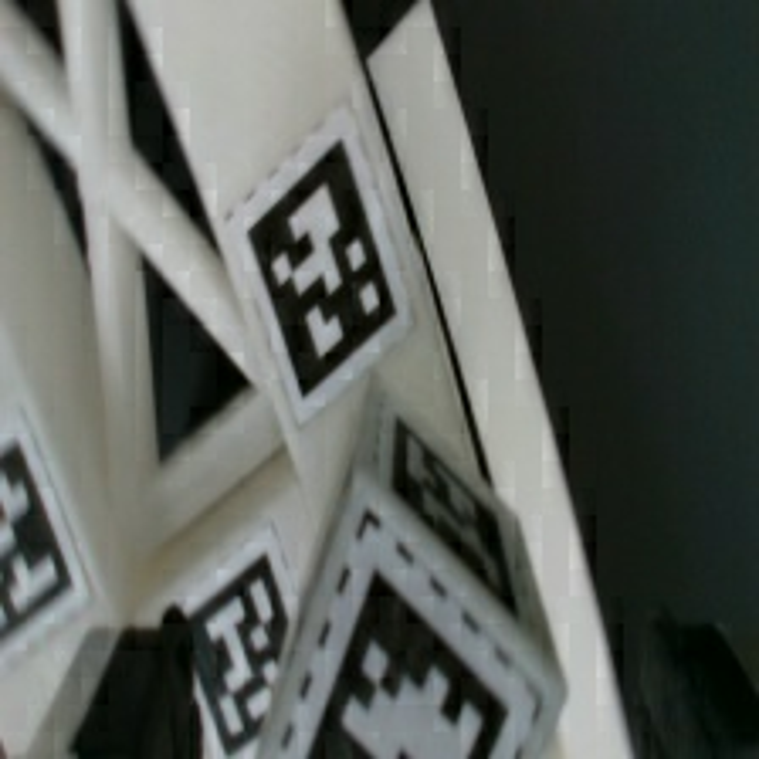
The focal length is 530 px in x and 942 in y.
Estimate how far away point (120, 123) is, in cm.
10.6
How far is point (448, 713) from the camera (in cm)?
6.7
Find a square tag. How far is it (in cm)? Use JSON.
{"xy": [326, 289], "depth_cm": 9.7}
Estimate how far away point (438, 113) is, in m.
0.168
